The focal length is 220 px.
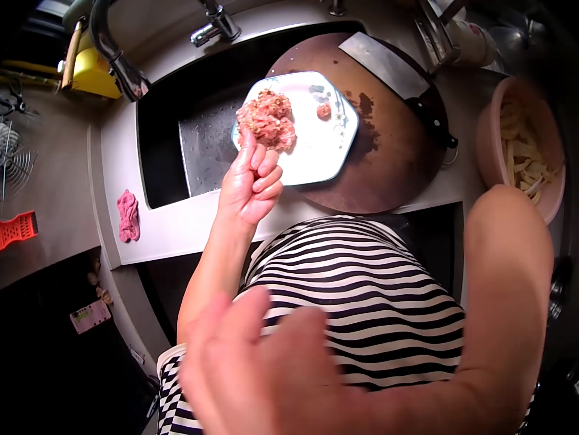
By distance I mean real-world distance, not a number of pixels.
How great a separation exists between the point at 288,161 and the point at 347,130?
11.3 centimetres

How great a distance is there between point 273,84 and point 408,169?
0.936ft

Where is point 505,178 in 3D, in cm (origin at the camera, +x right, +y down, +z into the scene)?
(37.5, -7.5, 24.5)

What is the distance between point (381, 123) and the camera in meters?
0.35

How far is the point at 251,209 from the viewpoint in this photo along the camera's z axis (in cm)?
26.9

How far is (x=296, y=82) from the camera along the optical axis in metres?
0.34

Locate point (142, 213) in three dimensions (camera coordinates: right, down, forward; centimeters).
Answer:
(-38.4, -1.5, 49.2)

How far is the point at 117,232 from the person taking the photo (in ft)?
1.68

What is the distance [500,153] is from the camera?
0.24 m

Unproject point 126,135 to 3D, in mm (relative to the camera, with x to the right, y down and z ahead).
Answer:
(-453, -231, 466)

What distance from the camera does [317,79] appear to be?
13.01 inches

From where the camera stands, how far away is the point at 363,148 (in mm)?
369

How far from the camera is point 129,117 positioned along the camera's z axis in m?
0.46

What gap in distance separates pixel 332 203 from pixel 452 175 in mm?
274

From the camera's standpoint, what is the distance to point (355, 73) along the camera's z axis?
34.0 centimetres

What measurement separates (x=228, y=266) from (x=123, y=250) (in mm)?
479
